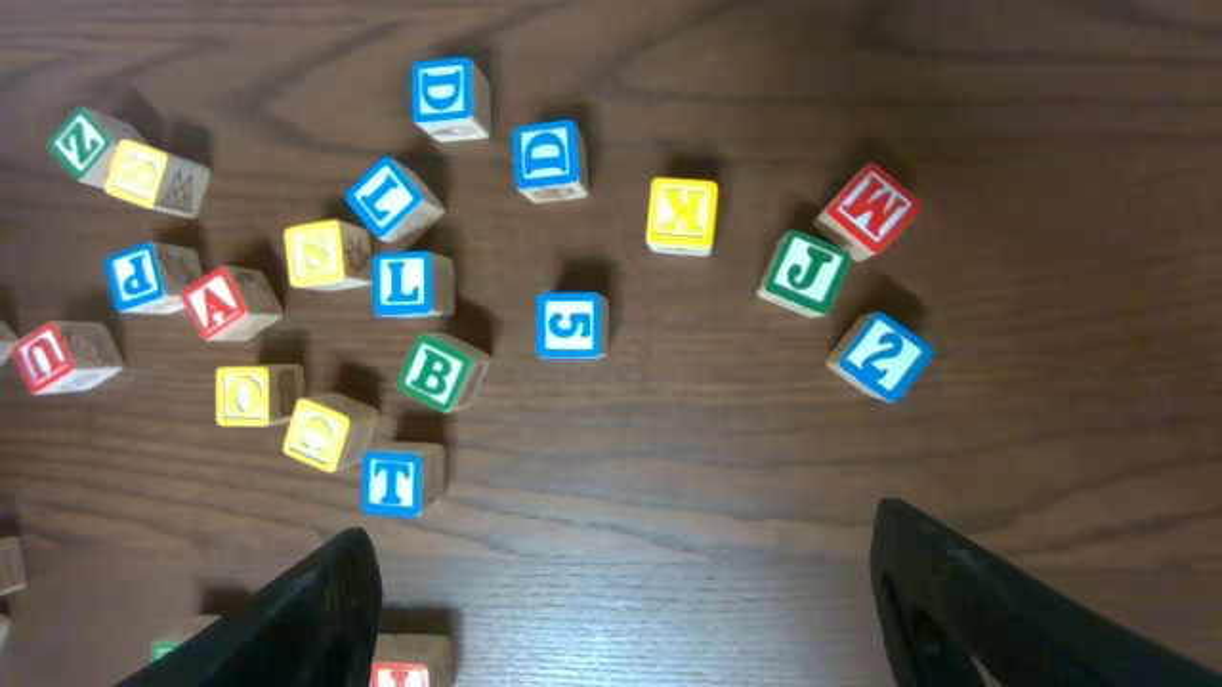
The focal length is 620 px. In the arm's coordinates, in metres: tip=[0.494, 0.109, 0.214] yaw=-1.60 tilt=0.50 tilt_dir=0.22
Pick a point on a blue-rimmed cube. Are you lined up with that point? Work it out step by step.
Blue-rimmed cube: at (881, 359)
Going straight down, the gripper lands at: (665, 435)
Offset right in the picture ≈ 0.095 m
Offset up in the picture ≈ 0.038 m
Picture right, in the arm's axes = (cos(yaw), sin(yaw)) = (cos(-1.60), sin(-1.60)) = (-0.029, -1.000)
Picture up, in the arm's axes = (-sin(yaw), cos(yaw)) = (1.000, -0.029)
Move = offset right × picture right + offset up × picture up = 0.095 × (-0.029, -1.000) + 0.038 × (1.000, -0.029) = (0.035, -0.096) m
Target = tip + move = (0.494, 0.109) + (0.035, -0.096) = (0.529, 0.013) m
Distance to move = √(0.035² + (-0.096)²) = 0.102 m
Lined up (within 0.02 m)? 0.102 ≥ 0.02, so no
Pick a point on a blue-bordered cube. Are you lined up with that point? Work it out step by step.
Blue-bordered cube: at (451, 96)
Going straight down, the gripper lands at: (665, 435)
Offset right in the picture ≈ -0.100 m
Offset up in the picture ≈ 0.161 m
Picture right, in the arm's axes = (cos(yaw), sin(yaw)) = (cos(-1.60), sin(-1.60)) = (-0.029, -1.000)
Picture up, in the arm's axes = (-sin(yaw), cos(yaw)) = (1.000, -0.029)
Move = offset right × picture right + offset up × picture up = -0.100 × (-0.029, -1.000) + 0.161 × (1.000, -0.029) = (0.164, 0.095) m
Target = tip + move = (0.494, 0.109) + (0.164, 0.095) = (0.658, 0.204) m
Distance to move = √(0.164² + 0.095²) = 0.190 m
Lined up (within 0.02 m)? 0.190 ≥ 0.02, so no
